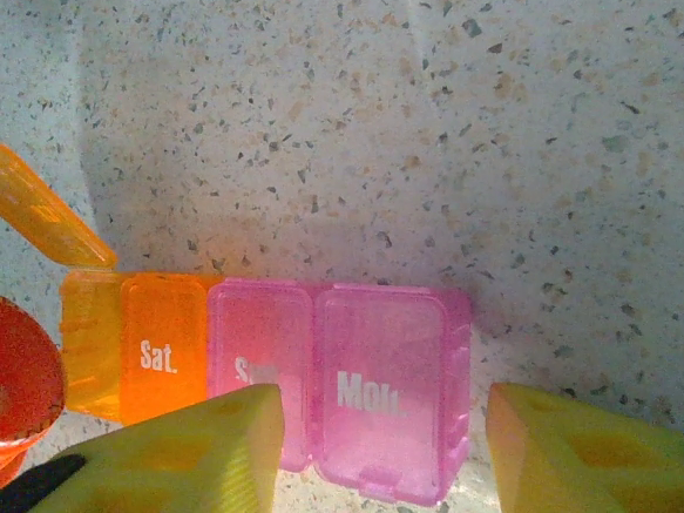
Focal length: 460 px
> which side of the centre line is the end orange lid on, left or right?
left
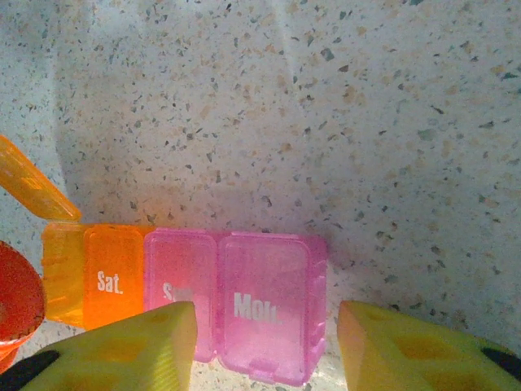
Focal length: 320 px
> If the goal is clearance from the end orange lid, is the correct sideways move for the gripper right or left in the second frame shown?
right
